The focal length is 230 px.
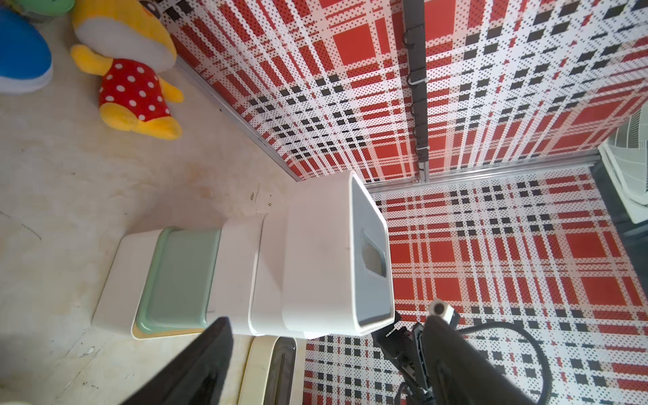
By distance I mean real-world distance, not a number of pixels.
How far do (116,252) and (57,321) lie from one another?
0.293 feet

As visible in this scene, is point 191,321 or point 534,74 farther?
point 534,74

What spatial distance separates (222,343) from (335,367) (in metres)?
0.864

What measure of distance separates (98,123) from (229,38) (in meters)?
0.281

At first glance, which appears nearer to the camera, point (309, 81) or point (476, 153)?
point (309, 81)

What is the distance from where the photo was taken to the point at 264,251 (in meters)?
0.243

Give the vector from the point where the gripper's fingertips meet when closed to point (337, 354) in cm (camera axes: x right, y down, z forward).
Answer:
(3.5, 46.2, 70.9)

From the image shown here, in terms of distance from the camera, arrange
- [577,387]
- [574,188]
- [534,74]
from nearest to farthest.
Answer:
[534,74]
[577,387]
[574,188]

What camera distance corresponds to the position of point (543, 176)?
0.746m

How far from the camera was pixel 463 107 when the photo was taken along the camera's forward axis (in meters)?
0.567

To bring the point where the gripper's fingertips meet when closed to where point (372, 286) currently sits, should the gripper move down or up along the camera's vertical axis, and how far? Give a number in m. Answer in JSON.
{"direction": "down", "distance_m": 0.024}

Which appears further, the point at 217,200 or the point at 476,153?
the point at 476,153

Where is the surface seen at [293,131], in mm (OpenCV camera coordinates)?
(-106, -203, 717)

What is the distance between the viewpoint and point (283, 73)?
53.2 centimetres

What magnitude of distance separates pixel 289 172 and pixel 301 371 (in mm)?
631

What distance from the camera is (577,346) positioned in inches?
22.89

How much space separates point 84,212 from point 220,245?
211 millimetres

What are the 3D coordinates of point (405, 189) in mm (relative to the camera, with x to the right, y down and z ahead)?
(314, -40, 915)

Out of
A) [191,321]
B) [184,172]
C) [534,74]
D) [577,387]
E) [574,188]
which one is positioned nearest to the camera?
[191,321]

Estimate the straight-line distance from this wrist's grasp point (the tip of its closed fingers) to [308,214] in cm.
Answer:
10.3

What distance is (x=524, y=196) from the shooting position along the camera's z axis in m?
0.749

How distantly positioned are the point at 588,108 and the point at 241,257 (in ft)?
2.732

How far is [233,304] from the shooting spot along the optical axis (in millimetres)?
235

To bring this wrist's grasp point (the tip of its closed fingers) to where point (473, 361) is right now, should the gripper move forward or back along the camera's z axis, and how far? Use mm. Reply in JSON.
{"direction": "back", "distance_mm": 27}

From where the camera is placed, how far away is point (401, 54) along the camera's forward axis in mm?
461

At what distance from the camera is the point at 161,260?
296 millimetres

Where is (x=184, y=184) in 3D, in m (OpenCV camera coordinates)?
(-0.280, -0.029, 0.447)
